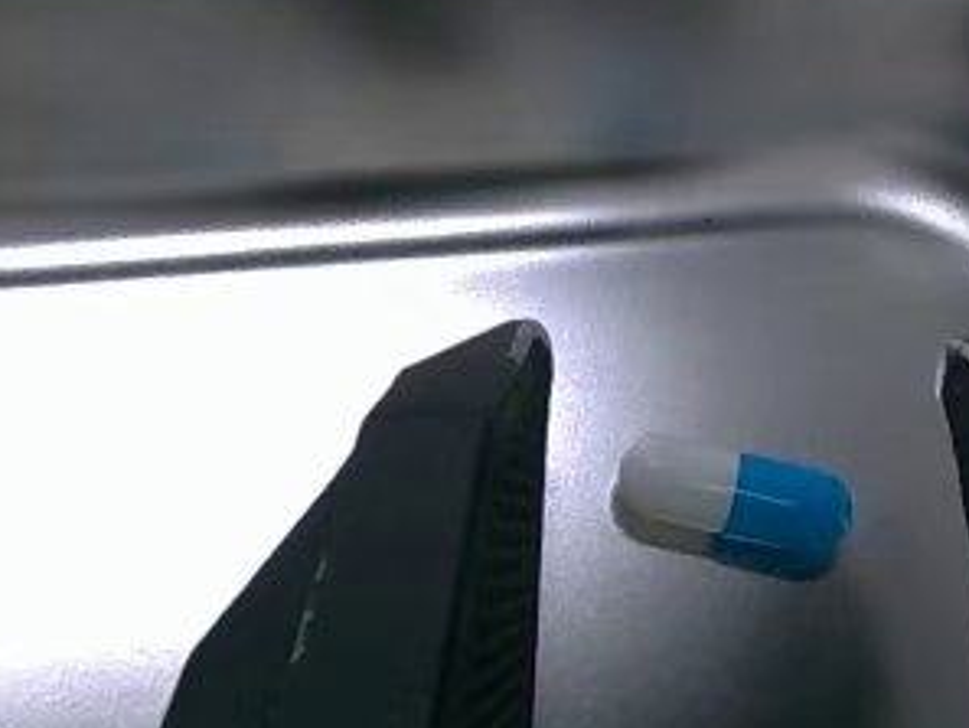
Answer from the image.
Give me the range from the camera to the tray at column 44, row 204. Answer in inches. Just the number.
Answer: 4.3
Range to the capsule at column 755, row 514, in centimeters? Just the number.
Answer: 11.0
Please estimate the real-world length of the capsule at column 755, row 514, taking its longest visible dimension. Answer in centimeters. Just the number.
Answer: 2.0
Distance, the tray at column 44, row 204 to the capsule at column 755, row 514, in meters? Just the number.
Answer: 0.067
